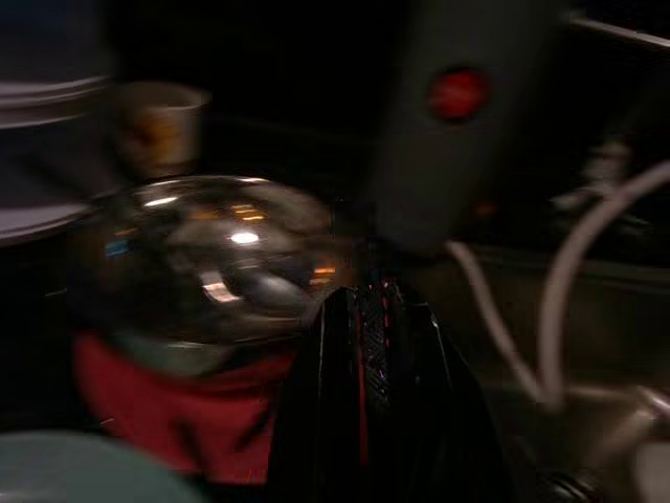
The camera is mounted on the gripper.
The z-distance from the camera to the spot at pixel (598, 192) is 19.1 in.
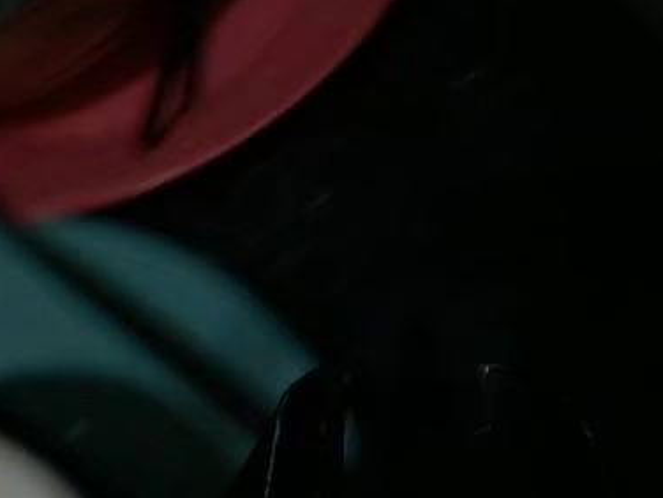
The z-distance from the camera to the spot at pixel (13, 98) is 7.8 in.
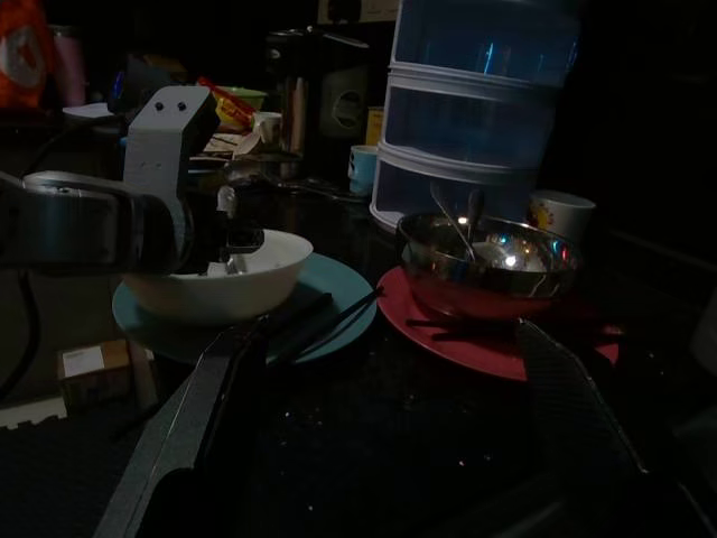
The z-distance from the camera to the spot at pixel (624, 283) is 21.6 in.
